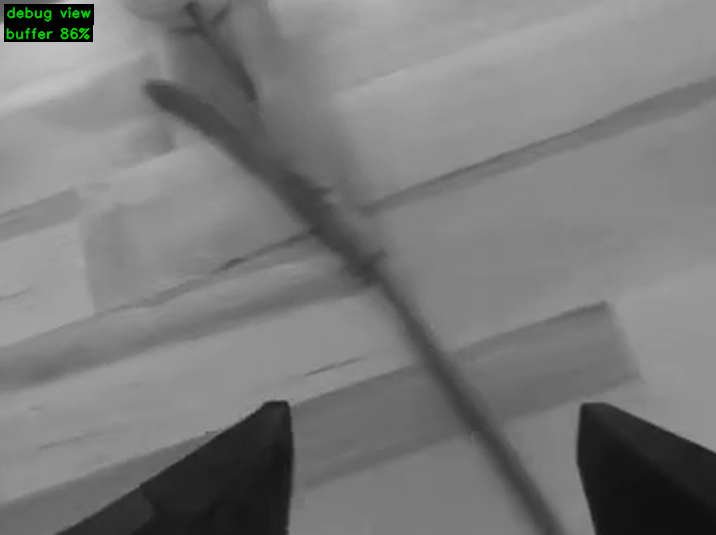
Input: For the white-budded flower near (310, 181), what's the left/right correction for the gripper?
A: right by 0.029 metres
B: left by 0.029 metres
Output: B: left by 0.029 metres
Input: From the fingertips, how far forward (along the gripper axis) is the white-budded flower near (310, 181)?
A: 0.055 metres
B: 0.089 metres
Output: B: 0.089 metres
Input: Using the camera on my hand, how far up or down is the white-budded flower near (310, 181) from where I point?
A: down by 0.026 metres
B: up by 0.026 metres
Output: B: up by 0.026 metres
